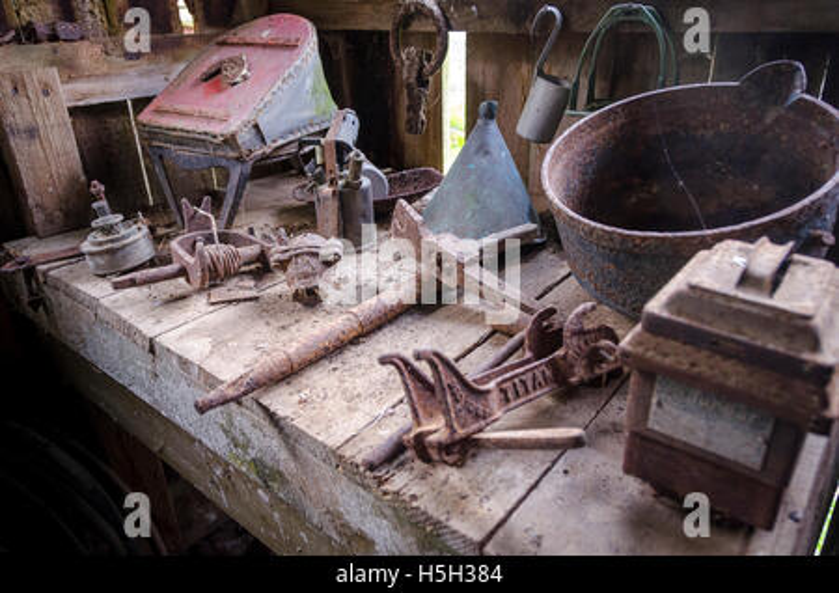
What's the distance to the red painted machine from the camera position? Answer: Close to 121.6 cm.
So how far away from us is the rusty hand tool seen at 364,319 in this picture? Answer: The depth is 96.3 cm.
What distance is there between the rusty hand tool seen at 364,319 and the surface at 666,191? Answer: About 44.7 cm.
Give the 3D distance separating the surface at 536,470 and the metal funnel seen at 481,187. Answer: Around 51.3 cm, point to point.
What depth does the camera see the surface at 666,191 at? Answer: I'd say 102.1 cm.
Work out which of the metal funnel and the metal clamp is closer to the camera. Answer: the metal clamp
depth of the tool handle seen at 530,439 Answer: Approximately 74.0 cm.
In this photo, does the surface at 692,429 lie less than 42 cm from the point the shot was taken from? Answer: No
